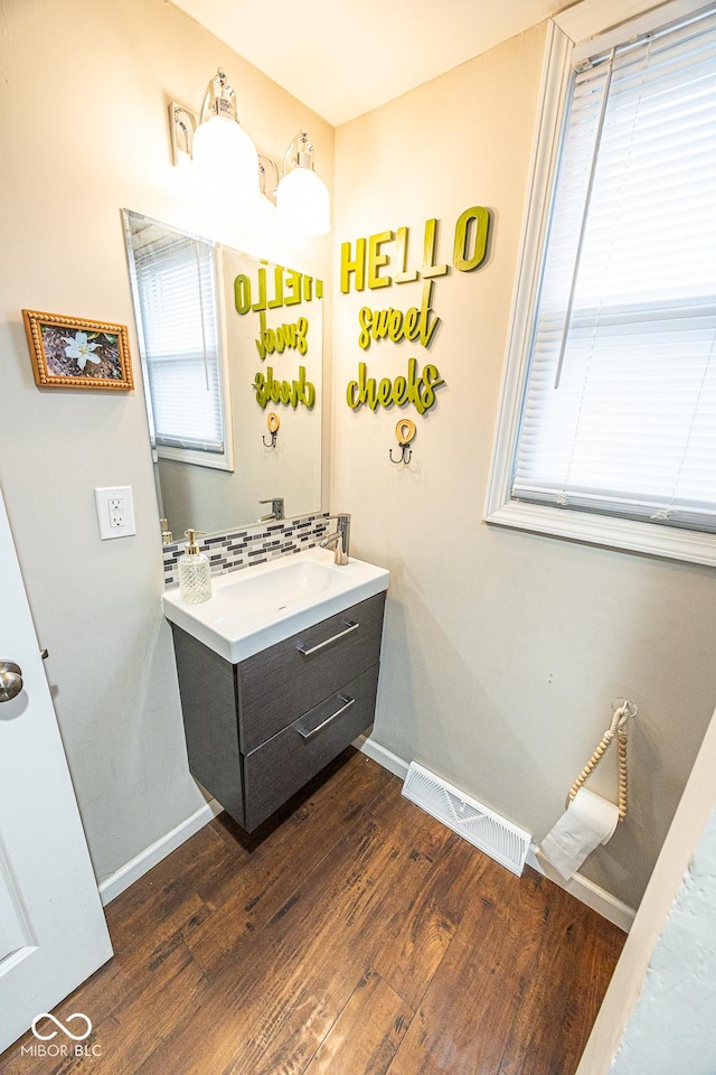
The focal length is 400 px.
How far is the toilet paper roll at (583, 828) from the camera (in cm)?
116.3
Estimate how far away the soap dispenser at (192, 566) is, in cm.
116.5
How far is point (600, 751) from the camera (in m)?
1.10
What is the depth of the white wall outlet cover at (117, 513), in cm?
104.0
